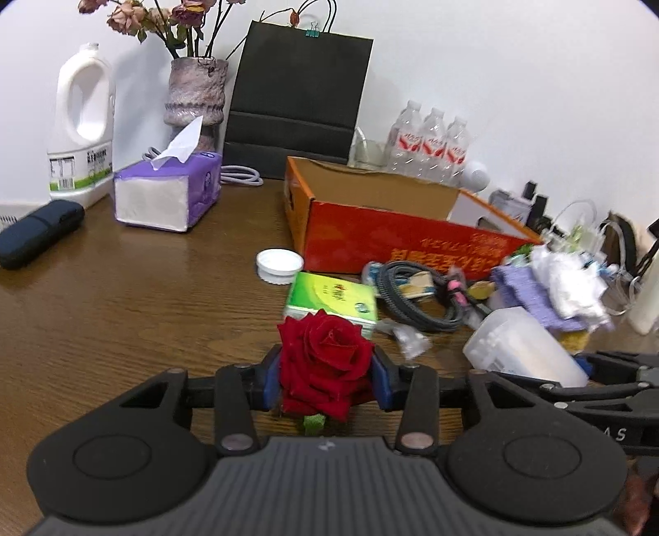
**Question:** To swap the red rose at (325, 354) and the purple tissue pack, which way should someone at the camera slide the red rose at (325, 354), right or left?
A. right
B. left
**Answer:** B

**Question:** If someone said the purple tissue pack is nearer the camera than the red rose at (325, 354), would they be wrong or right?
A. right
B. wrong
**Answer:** B

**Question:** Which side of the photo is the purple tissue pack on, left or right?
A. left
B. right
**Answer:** A

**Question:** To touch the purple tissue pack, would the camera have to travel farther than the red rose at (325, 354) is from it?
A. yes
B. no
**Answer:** A

